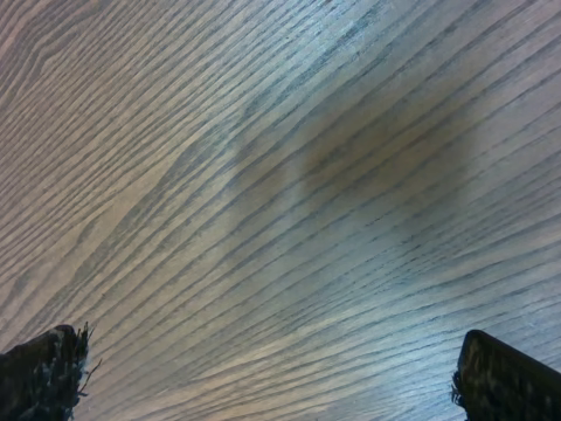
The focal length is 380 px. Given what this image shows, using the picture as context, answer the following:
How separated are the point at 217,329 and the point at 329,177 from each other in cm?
11.7

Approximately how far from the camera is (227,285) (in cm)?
22.1

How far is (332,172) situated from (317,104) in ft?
0.110

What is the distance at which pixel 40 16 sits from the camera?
0.642ft

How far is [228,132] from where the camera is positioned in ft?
0.635

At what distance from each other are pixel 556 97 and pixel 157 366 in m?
0.267

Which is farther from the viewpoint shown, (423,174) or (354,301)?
(354,301)

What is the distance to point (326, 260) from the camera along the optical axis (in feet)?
0.668

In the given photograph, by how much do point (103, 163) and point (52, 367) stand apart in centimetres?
15.8

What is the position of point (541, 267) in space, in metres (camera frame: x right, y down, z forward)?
(0.125, 0.027, 0.181)

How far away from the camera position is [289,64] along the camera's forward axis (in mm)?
177

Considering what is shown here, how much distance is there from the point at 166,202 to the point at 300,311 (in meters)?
0.098

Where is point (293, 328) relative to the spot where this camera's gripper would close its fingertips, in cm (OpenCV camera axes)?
(0.9, 3.4, 12.6)

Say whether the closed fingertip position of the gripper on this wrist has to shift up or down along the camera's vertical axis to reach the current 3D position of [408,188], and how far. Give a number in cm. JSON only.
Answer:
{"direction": "up", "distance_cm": 4.5}

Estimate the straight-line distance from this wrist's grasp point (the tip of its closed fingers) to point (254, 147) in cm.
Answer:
11.9

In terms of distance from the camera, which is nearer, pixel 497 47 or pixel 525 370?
pixel 525 370

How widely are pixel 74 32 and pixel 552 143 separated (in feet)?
0.776

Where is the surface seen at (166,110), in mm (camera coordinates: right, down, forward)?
(-59, -52, 197)

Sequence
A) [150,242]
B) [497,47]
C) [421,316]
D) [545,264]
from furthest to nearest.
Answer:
[150,242]
[421,316]
[545,264]
[497,47]

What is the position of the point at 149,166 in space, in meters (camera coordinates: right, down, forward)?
(-0.073, -0.024, 0.209)

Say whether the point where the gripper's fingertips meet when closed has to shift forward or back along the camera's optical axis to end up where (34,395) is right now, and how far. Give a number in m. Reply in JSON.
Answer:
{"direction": "back", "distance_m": 0.022}

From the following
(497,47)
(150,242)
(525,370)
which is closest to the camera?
(525,370)

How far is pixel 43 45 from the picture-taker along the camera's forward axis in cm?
20.0

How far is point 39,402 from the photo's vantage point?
0.075 metres

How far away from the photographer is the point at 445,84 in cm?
16.6

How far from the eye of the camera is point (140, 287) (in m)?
0.235

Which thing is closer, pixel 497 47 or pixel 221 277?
pixel 497 47
